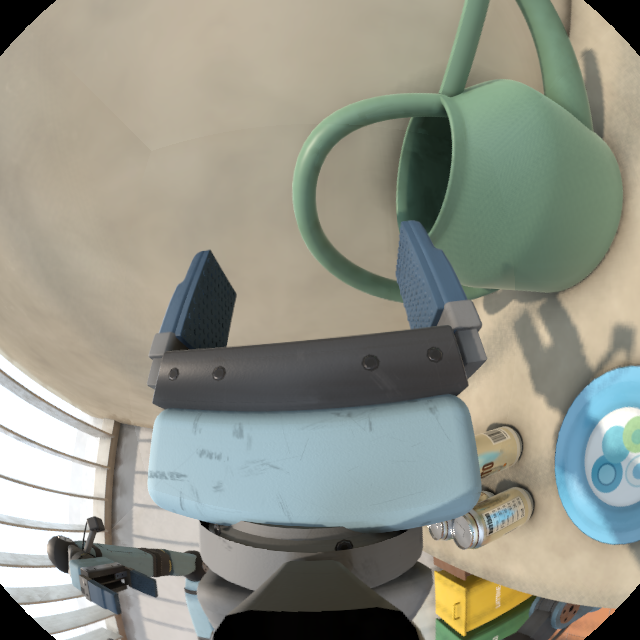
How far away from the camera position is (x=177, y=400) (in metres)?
0.065

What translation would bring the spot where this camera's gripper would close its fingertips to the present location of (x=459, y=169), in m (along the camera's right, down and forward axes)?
(0.091, -0.060, -0.012)

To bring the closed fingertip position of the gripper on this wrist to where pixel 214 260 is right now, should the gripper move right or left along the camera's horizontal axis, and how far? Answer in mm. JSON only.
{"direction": "left", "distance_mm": 48}

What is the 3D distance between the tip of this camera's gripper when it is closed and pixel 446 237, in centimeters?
10.8

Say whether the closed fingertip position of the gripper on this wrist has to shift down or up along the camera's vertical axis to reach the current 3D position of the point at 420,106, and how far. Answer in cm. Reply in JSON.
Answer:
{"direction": "up", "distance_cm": 10.3}

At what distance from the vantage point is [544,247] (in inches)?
4.98

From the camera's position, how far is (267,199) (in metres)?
0.246

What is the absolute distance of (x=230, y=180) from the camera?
222mm

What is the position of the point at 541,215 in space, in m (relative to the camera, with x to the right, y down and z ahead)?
(0.145, -0.069, 0.108)

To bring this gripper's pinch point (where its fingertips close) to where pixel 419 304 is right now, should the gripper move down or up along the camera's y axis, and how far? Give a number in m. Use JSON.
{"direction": "down", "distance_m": 0.025}

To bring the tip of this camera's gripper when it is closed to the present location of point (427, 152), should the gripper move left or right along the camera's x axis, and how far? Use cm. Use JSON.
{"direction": "right", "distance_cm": 11.0}

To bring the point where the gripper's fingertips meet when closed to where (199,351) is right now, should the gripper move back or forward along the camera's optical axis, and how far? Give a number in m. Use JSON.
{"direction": "back", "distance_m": 0.054}

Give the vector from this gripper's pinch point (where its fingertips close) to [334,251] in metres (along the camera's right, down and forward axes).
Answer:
(0.019, -0.030, 0.089)

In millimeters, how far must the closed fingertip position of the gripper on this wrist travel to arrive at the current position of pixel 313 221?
70

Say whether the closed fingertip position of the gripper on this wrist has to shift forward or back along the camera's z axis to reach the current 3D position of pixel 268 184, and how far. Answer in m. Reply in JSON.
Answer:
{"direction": "forward", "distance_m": 0.104}

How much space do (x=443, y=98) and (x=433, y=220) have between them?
0.153 meters

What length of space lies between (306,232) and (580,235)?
9.08 inches

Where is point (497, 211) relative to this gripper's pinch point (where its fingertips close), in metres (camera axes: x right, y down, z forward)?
(0.121, -0.039, -0.005)

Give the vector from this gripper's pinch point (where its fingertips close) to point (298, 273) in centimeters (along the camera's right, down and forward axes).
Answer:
(-2.3, -3.2, 21.0)

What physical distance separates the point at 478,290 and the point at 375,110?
0.234 metres
